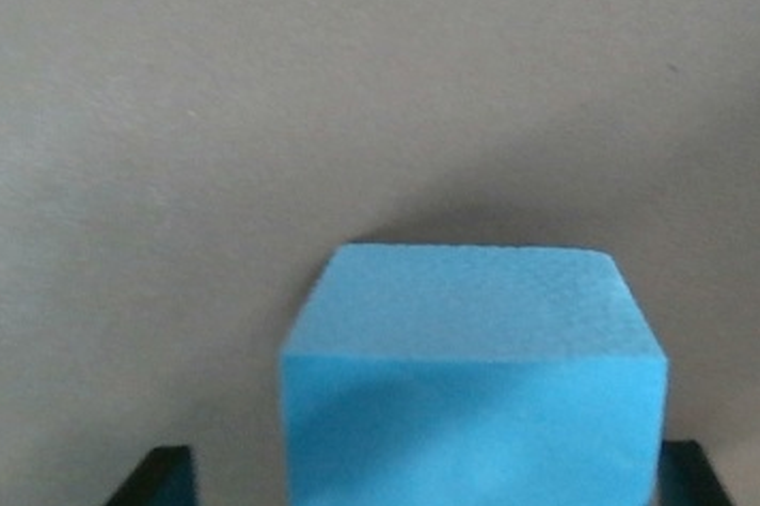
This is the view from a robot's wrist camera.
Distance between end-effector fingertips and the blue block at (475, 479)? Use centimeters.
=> Measured from the fingertips, the blue block at (475, 479) is 4.1 cm away.
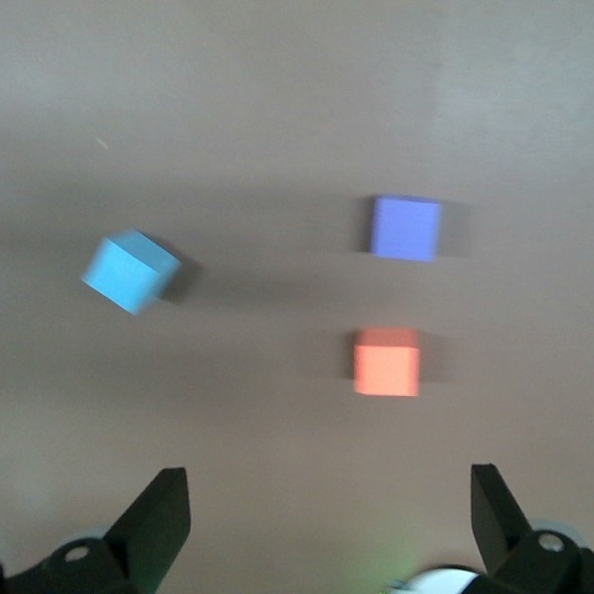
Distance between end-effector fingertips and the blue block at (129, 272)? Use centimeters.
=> Measured from the fingertips, the blue block at (129, 272) is 44.4 cm away.
